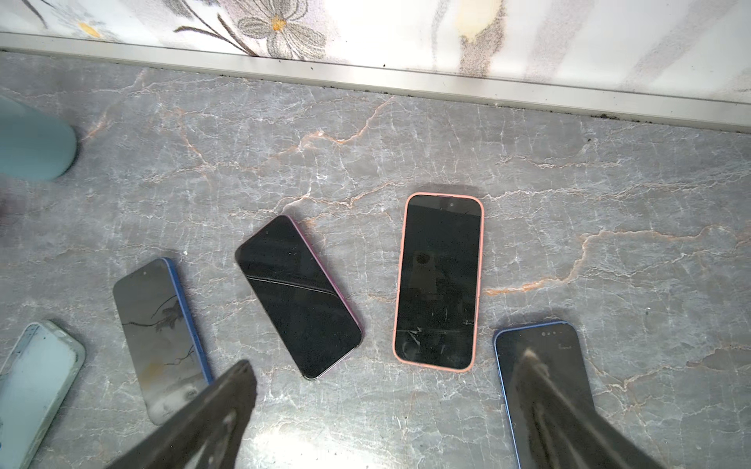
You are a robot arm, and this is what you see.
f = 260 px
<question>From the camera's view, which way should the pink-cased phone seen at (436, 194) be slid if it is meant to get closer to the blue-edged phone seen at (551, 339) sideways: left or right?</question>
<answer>right</answer>
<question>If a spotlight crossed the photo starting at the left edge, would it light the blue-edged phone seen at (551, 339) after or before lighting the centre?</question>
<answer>after</answer>
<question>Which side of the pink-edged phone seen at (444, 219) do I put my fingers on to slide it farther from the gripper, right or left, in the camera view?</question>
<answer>left</answer>
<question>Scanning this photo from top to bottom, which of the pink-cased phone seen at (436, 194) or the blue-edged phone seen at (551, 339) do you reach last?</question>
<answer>the blue-edged phone</answer>
